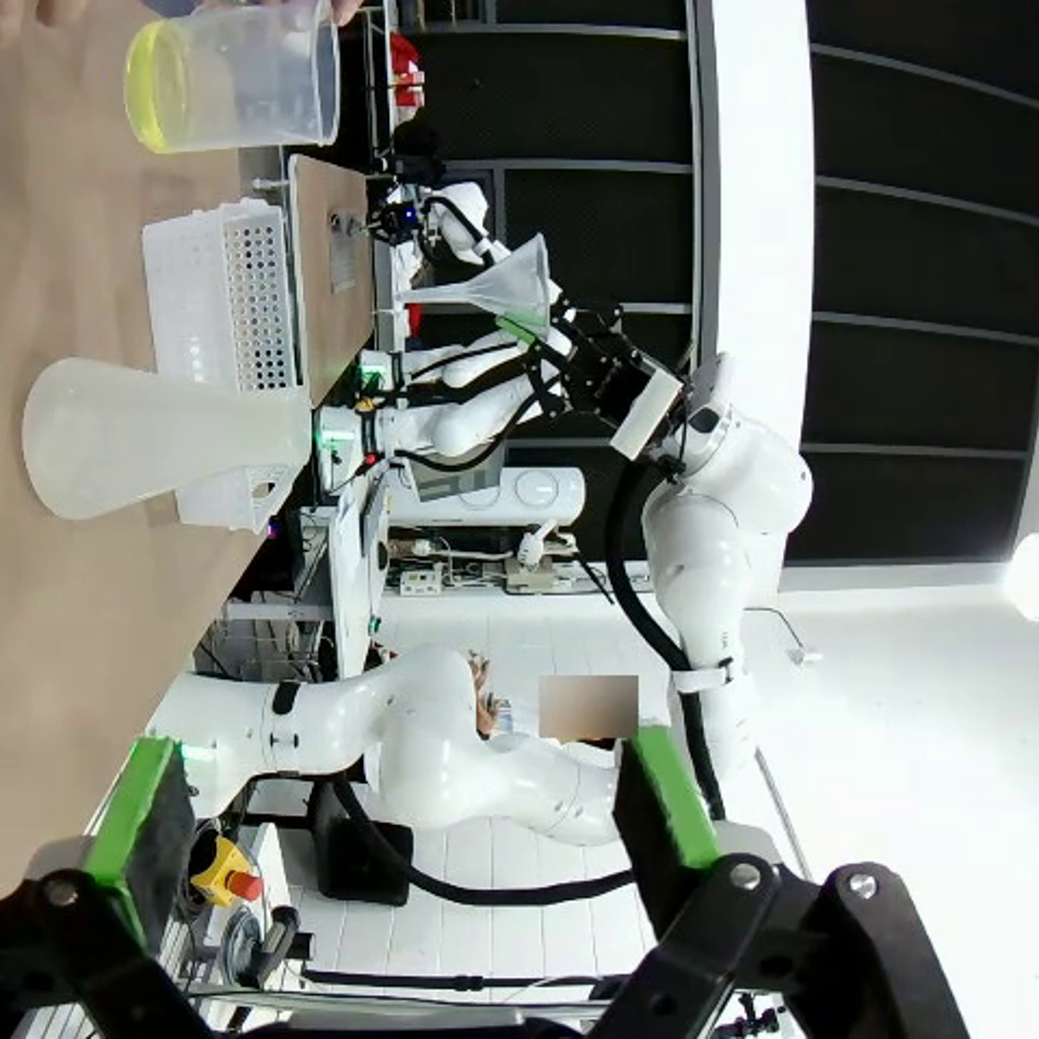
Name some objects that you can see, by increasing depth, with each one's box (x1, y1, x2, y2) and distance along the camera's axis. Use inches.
white plastic basket: [143, 199, 303, 532]; 23.4 in
white round lid: [459, 485, 500, 511]; 144.0 in

